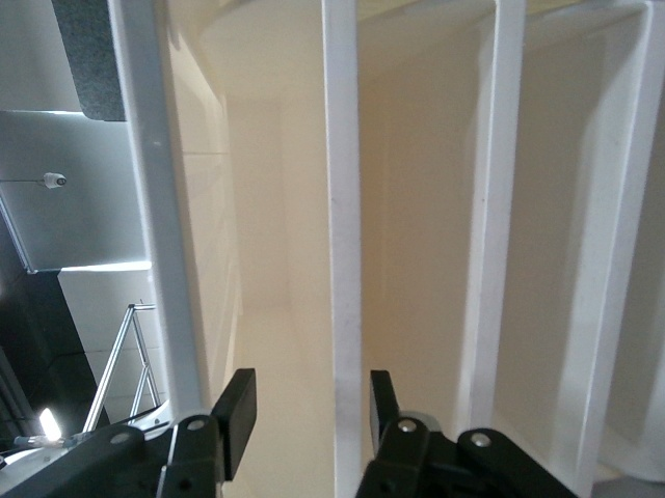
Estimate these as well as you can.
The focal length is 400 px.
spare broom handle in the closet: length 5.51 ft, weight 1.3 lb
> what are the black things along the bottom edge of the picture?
they look like the two fingers of the robot's gripper.
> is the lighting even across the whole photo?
no, there's a bright glare at the lower left while other areas are quite dark.
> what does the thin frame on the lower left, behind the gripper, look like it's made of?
shiny metal tubing
> Let me know the depth of the spot at pixel x=202, y=480. [metres]
0.085 m
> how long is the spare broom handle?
the spare broom handle is 5.51 ft long.
> Between the spot at pixel x=246, y=461 and the white strip at pixel x=343, y=259, how far is it (metres)?
0.206 m
